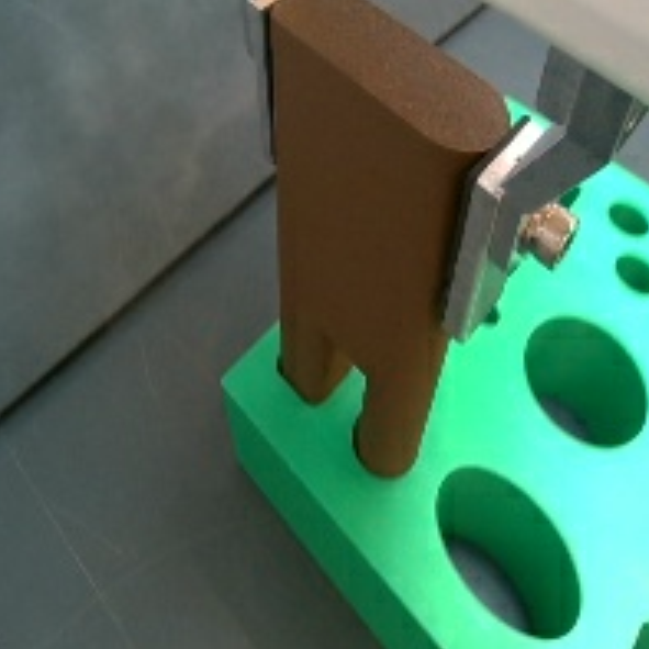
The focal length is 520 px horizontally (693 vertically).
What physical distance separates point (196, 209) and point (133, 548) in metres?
0.162

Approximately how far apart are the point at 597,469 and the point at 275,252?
8.13 inches

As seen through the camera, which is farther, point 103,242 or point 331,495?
point 103,242

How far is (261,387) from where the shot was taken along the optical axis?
0.221 metres

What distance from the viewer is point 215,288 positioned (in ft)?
1.037

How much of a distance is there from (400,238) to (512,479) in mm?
108

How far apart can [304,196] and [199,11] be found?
22.4cm

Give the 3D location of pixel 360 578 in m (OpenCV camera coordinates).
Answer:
(0.014, 0.074, 0.200)

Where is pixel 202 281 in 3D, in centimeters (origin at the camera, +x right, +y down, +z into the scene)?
(-7.5, -2.0, 31.9)

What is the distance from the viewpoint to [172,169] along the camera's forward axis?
1.054ft

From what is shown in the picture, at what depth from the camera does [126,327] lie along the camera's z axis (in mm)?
301

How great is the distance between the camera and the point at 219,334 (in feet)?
0.981

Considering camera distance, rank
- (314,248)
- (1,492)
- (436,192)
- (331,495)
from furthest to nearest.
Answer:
(1,492)
(331,495)
(314,248)
(436,192)

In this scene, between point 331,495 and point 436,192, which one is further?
point 331,495

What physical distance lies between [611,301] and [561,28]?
0.683 ft

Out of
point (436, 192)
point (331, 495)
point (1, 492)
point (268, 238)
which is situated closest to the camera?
point (436, 192)

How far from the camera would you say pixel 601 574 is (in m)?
0.183

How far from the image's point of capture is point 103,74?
11.56 inches

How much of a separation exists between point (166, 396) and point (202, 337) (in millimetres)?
34

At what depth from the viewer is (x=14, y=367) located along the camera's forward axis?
27.0 centimetres

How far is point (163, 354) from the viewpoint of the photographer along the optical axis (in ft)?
0.957

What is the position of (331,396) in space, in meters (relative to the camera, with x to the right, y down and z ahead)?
(0.003, 0.023, 0.219)

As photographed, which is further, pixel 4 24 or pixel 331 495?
pixel 4 24
